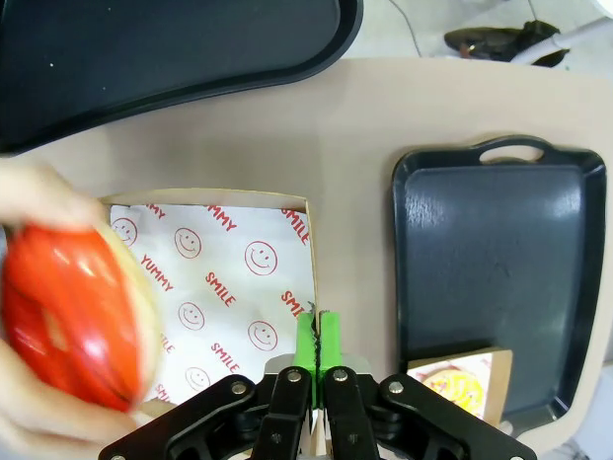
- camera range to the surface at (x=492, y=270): 0.368 m
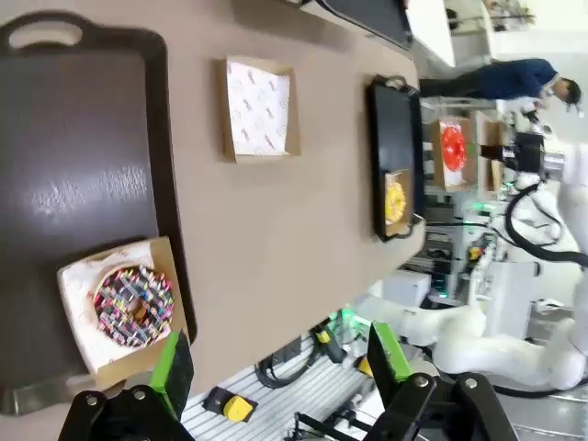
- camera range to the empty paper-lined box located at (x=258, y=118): 0.471 m
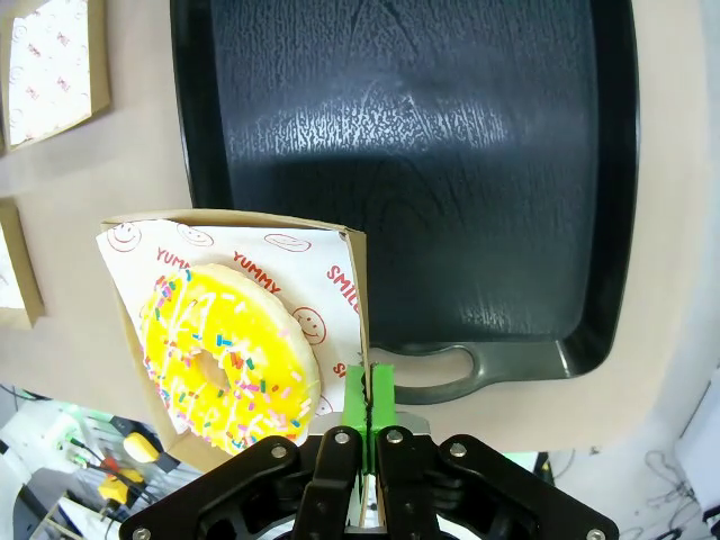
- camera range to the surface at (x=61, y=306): 0.354 m
